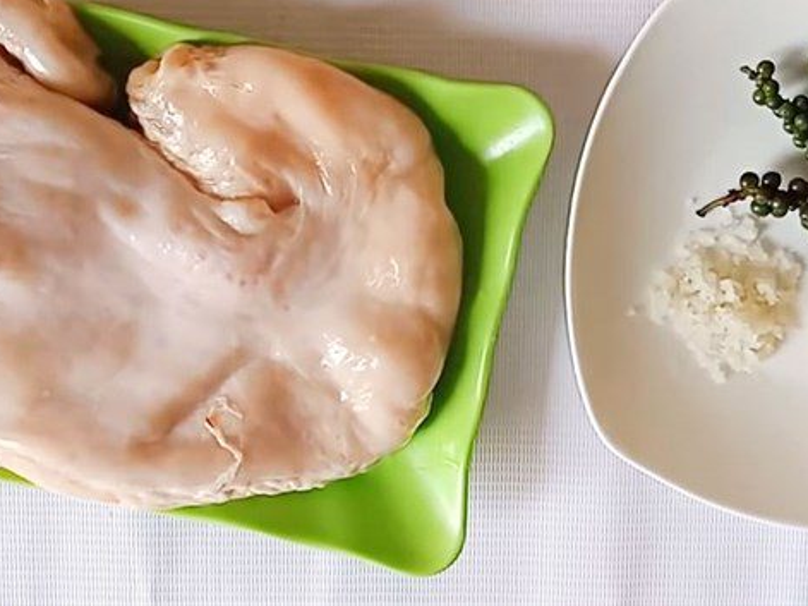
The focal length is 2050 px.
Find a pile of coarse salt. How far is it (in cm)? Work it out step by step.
Pixel: (726, 294)
Opposite edges: (717, 381), (736, 212)
Apparent size = √((736 − 717)² + (381 − 212)²) = 170 px
True size ≈ 5.8 cm
Depth = focal length × true size ÷ apparent size = 2050 × 5.8 ÷ 170 = 69.9 cm
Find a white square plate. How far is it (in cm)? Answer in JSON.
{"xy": [793, 388], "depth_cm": 70.3}
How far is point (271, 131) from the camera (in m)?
0.647
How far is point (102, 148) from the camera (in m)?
0.643
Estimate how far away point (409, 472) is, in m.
0.689
